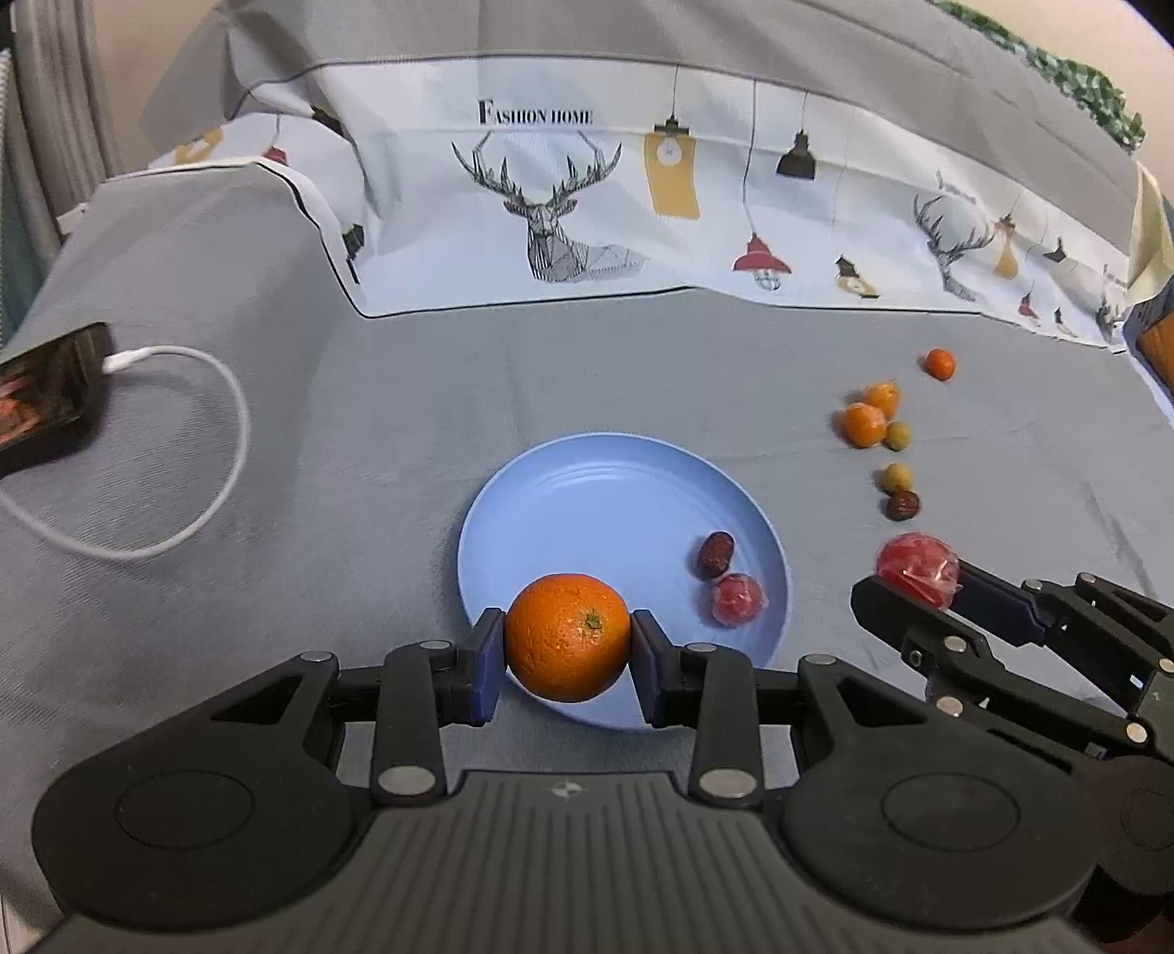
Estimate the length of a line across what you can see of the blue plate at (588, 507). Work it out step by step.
True size ≈ 19.6 cm
Opposite edges: (467, 515), (786, 564)
Size in the image = √((786 - 467)² + (564 - 515)²) = 323 px
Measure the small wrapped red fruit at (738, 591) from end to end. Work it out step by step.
True size ≈ 3.1 cm
Opposite edges: (738, 573), (738, 626)
Size in the image = 626 - 573 = 53 px
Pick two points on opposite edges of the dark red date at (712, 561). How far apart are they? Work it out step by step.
True size ≈ 3.2 cm
Opposite edges: (706, 580), (722, 531)
Size in the image = √((722 - 706)² + (580 - 531)²) = 52 px
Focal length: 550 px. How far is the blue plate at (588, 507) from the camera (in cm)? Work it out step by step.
Distance from the camera = focal length × true size / size in the image = 550 × 19.6 / 323 = 33.4 cm
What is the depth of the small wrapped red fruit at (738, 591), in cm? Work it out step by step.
Distance from the camera = focal length × true size / size in the image = 550 × 3.1 / 53 = 32.2 cm
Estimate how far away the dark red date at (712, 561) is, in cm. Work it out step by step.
Distance from the camera = focal length × true size / size in the image = 550 × 3.2 / 52 = 33.8 cm
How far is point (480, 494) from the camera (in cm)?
32.0
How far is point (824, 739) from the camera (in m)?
0.071
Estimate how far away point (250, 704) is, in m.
0.076
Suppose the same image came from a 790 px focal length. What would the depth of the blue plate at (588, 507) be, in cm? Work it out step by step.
Distance from the camera = focal length × true size / size in the image = 790 × 19.6 / 323 = 47.9 cm
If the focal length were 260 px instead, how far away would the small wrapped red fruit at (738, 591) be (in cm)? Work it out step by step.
Distance from the camera = focal length × true size / size in the image = 260 × 3.1 / 53 = 15.2 cm
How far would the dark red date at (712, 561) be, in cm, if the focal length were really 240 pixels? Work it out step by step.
Distance from the camera = focal length × true size / size in the image = 240 × 3.2 / 52 = 14.8 cm
